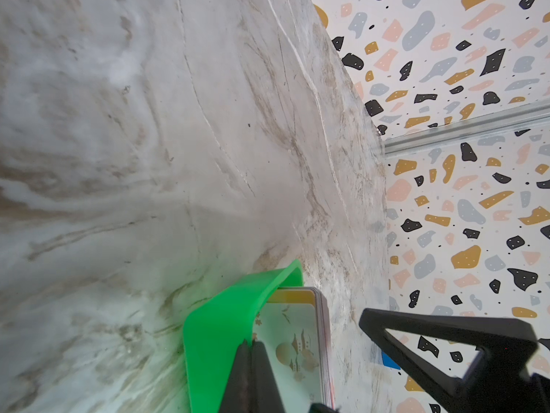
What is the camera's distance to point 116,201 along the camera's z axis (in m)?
0.11

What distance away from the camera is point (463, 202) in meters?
0.63

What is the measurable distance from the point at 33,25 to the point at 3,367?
0.392ft

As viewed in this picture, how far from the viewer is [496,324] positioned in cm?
14.4

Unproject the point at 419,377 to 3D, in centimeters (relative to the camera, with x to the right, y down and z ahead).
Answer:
(9.1, 10.2, 16.1)

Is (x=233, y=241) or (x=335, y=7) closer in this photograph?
(x=233, y=241)

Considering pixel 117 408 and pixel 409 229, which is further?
pixel 409 229

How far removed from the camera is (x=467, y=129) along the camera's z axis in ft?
2.08

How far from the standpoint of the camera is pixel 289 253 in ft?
0.78

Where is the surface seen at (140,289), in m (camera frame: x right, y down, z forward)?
(-0.068, 0.039, 0.115)

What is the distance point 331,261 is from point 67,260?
11.14 inches

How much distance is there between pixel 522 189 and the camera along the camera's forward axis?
0.58 meters

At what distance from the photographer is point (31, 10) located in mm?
91

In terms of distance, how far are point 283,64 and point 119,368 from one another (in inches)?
10.61

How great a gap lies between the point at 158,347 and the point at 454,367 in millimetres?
695

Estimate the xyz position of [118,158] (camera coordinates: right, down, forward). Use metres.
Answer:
(-0.076, -0.022, 0.113)

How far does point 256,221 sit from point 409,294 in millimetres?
596

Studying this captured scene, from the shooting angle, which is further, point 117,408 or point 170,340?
point 170,340

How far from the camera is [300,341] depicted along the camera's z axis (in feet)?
0.45

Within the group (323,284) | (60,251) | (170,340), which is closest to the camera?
(60,251)

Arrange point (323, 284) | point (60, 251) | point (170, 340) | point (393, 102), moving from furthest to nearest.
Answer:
1. point (393, 102)
2. point (323, 284)
3. point (170, 340)
4. point (60, 251)

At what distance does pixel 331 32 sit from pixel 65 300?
0.47 m

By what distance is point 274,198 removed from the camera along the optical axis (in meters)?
0.22
